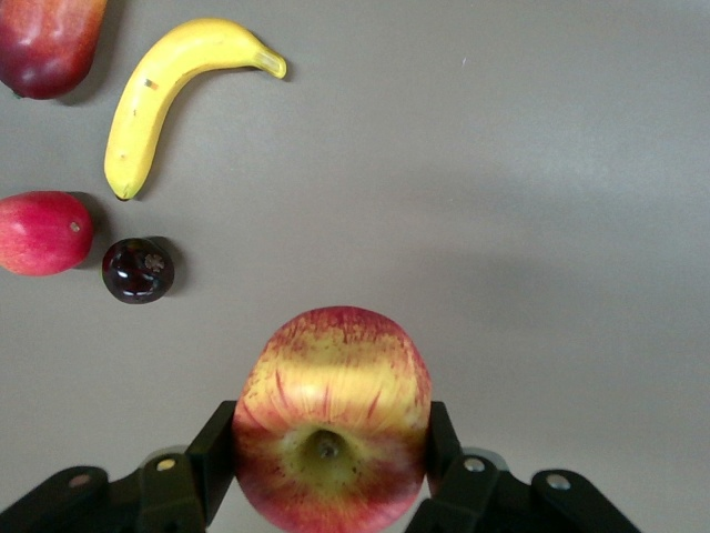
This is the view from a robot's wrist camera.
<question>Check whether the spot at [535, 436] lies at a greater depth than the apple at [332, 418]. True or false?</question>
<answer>true</answer>
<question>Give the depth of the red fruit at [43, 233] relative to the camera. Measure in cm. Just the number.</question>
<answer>35.0</answer>
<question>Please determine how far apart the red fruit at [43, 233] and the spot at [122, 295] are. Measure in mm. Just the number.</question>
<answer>78</answer>
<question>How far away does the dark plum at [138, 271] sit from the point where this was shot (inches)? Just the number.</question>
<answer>14.7</answer>
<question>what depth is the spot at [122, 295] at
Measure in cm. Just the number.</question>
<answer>37.9</answer>
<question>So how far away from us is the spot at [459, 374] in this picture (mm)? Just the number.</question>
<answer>461</answer>
